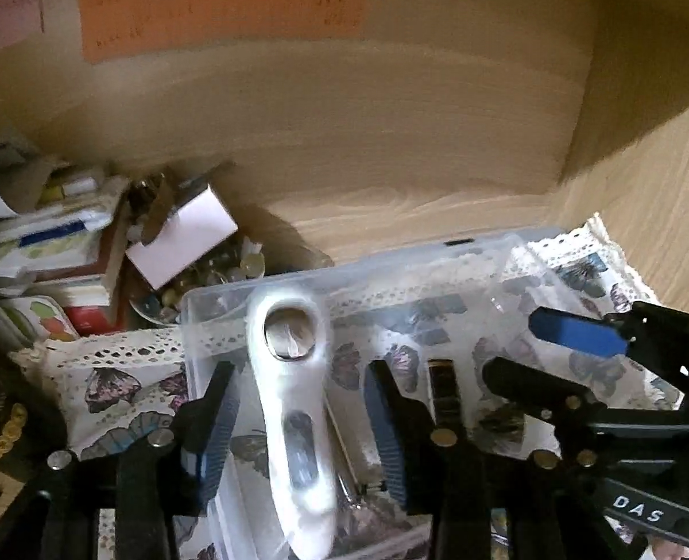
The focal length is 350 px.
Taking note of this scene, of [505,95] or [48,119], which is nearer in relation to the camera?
[48,119]

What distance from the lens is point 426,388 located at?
24.3 centimetres

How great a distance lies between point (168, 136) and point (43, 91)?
11.1cm

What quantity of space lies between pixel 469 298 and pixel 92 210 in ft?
1.002

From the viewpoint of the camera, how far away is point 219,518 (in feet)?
0.347

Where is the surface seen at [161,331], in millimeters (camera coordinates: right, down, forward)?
(-119, 34, 206)

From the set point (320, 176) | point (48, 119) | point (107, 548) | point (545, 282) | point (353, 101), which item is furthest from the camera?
point (545, 282)

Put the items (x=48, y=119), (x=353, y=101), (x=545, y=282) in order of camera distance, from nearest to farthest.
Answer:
(x=48, y=119) → (x=353, y=101) → (x=545, y=282)

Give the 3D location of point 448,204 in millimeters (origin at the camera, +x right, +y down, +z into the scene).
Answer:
(118, -84, 378)

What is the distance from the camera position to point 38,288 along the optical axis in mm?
143

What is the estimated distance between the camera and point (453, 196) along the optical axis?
373mm

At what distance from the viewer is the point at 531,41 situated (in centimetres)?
26.6

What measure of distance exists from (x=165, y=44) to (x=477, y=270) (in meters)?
0.333

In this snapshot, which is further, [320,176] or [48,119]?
[320,176]

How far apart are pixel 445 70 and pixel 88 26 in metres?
0.290

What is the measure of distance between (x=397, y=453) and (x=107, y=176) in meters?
0.272

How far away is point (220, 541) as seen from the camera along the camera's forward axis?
0.321 ft

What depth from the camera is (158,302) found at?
0.215m

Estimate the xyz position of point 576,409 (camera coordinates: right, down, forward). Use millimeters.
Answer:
(87, 46, 102)

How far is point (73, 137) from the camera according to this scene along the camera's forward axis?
0.620ft

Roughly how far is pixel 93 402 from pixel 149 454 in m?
0.179

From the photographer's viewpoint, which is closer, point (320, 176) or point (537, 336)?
point (537, 336)

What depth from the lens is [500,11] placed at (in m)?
0.236
